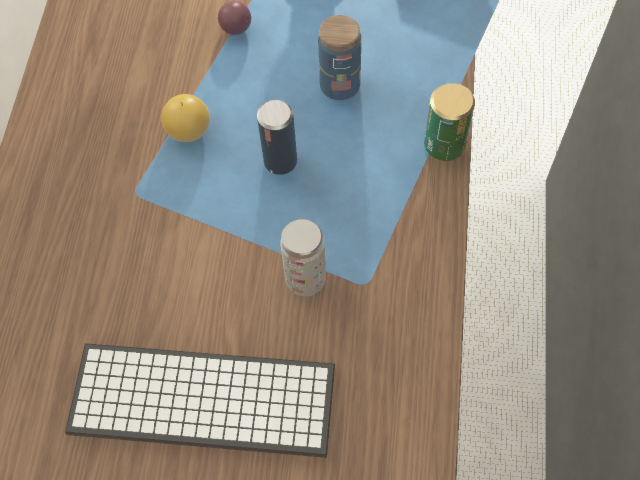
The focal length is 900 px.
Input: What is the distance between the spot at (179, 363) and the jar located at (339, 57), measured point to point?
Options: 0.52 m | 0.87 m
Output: 0.52 m
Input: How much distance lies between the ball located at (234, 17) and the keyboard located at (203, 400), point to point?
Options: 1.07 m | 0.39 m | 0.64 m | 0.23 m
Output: 0.64 m
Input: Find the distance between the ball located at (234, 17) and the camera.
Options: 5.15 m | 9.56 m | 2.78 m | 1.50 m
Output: 1.50 m
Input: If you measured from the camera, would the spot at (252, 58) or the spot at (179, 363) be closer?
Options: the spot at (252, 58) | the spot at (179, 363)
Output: the spot at (179, 363)
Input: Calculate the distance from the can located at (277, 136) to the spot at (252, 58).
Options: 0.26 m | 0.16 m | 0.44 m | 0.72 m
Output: 0.26 m
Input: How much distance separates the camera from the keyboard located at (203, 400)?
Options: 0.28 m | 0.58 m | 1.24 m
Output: 1.24 m
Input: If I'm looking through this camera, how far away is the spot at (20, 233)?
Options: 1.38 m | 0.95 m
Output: 1.38 m
